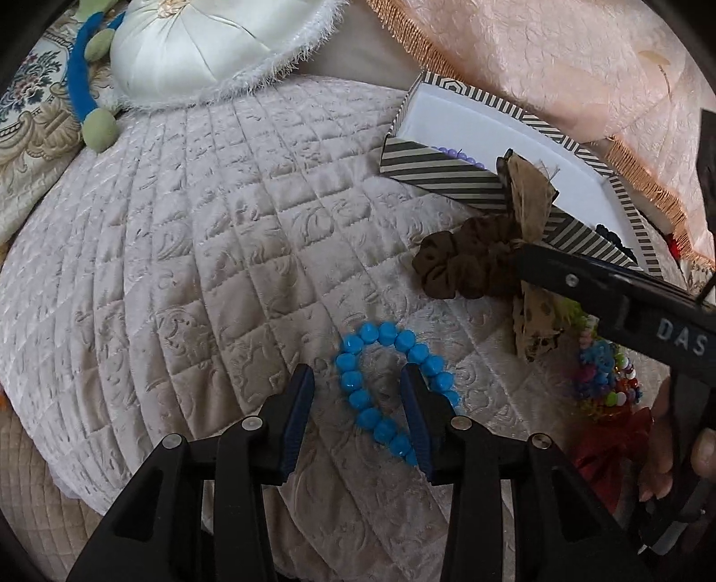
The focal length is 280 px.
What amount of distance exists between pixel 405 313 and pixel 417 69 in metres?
0.397

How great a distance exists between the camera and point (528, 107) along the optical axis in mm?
253

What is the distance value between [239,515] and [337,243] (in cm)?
14.5

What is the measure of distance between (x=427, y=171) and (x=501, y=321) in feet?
0.373

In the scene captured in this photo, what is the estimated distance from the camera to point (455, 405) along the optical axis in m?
0.116

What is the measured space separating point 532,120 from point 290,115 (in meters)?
0.315

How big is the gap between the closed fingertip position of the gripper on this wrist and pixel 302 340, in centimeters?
3.1

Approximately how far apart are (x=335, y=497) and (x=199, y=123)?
1.154 ft

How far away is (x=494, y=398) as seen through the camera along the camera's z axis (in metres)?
0.126

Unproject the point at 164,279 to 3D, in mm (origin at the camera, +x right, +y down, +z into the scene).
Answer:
(-117, -13, 136)

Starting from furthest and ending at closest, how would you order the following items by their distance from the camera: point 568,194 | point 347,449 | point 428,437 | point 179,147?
point 568,194 > point 179,147 > point 347,449 > point 428,437

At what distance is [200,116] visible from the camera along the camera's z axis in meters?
0.230

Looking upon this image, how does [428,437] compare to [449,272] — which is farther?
[449,272]

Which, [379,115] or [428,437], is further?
[379,115]

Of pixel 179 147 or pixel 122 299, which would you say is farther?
pixel 179 147

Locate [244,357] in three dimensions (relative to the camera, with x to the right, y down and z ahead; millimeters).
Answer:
(-55, 27, 123)

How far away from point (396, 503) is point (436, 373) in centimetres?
6.4

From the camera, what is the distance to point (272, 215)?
0.551ft

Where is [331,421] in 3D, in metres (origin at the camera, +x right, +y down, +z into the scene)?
(-0.012, 0.053, 0.114)

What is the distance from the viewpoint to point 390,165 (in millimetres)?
182

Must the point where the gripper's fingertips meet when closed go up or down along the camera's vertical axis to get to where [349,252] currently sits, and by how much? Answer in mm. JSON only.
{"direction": "up", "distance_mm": 63}

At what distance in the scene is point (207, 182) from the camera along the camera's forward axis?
0.580ft

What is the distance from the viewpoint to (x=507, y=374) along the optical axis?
13.3cm

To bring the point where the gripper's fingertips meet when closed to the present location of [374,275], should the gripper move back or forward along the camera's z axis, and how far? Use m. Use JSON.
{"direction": "forward", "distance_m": 0.023}

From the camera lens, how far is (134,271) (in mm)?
135

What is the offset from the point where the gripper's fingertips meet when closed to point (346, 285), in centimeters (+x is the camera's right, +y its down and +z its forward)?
(-0.6, -4.3, 1.8)

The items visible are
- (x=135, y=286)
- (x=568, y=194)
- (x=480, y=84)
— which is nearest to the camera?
(x=135, y=286)
